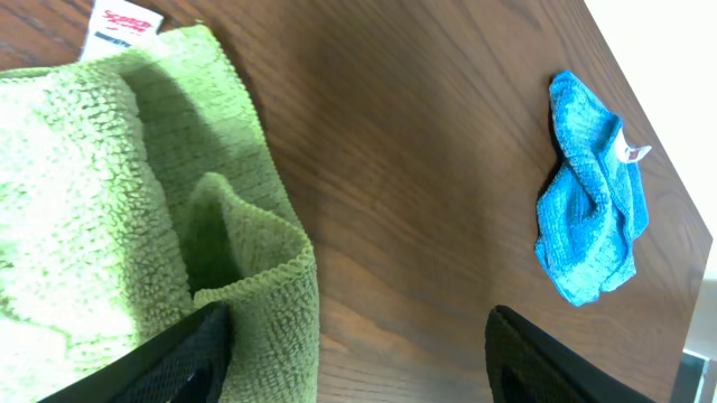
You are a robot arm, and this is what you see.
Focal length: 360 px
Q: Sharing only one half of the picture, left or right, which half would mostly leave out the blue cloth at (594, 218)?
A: left
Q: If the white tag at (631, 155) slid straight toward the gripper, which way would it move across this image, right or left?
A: left
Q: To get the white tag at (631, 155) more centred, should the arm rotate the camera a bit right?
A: yes
